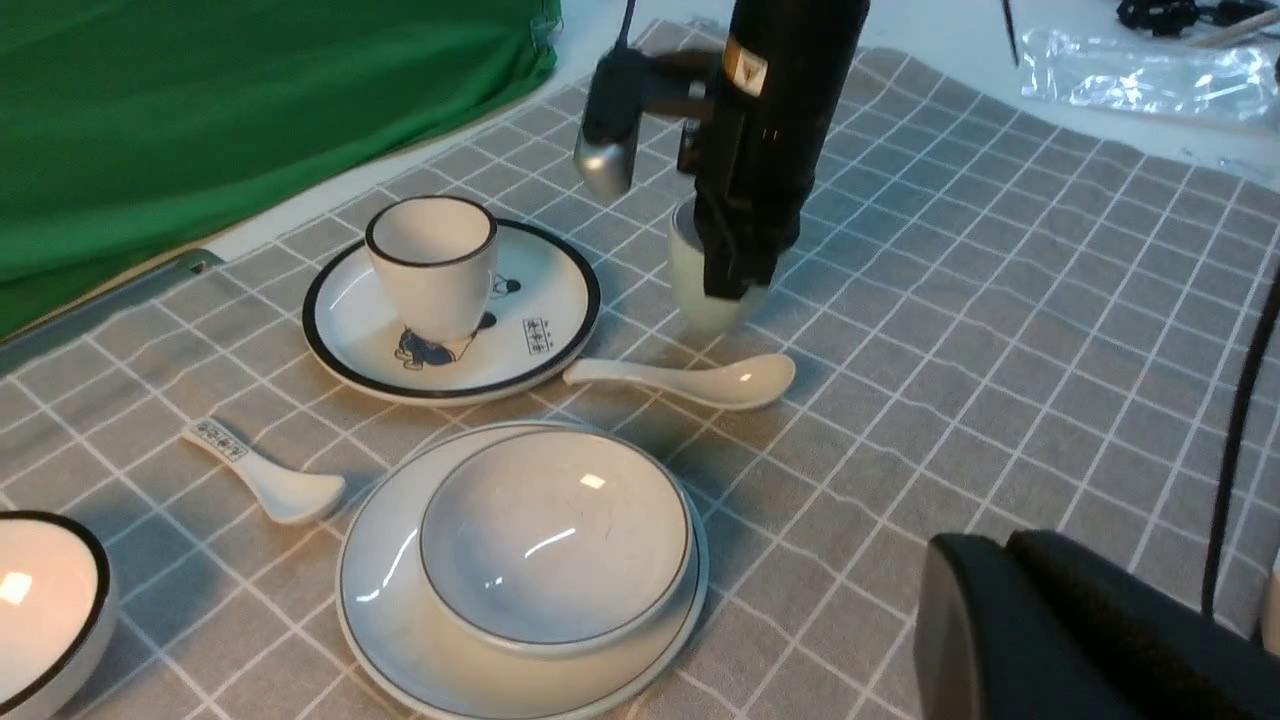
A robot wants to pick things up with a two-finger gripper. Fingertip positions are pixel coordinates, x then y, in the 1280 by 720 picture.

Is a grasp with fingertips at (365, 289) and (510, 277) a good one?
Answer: Yes

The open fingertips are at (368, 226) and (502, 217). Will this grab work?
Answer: No

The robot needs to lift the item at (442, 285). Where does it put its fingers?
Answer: [[364, 286], [510, 269]]

